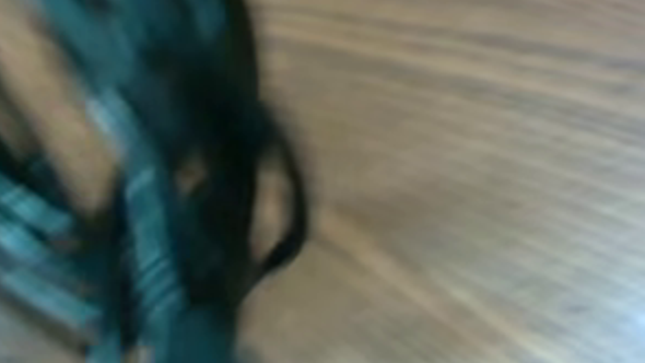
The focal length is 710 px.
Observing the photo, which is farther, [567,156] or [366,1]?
[366,1]

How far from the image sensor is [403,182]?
319mm

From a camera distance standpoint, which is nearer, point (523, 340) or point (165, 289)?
point (165, 289)

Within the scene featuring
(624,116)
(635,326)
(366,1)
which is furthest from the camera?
(366,1)

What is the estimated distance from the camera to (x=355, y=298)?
0.312m

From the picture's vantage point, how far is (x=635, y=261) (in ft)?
0.899

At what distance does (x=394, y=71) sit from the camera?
0.336 metres

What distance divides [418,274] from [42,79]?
27.7 centimetres

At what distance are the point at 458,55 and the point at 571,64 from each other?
0.153 ft

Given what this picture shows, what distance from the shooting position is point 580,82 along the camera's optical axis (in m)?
0.301

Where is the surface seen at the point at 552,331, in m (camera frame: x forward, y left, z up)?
(0.277, -0.084, -0.056)

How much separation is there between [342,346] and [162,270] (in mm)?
204

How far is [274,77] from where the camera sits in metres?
0.364

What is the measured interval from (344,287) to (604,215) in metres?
0.106

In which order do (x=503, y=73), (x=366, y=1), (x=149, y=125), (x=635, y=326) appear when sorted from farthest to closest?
1. (x=366, y=1)
2. (x=503, y=73)
3. (x=635, y=326)
4. (x=149, y=125)

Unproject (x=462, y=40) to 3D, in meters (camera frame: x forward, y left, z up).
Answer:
(0.327, -0.060, 0.062)

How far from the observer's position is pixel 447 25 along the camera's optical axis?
332 millimetres

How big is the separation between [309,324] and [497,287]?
0.082 meters

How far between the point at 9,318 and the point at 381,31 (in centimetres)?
26.2

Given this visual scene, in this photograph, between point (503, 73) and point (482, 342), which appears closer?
point (482, 342)

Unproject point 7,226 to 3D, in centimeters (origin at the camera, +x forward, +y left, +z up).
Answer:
(14.1, 6.6, -0.9)

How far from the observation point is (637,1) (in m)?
0.302

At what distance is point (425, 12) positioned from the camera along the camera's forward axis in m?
0.339
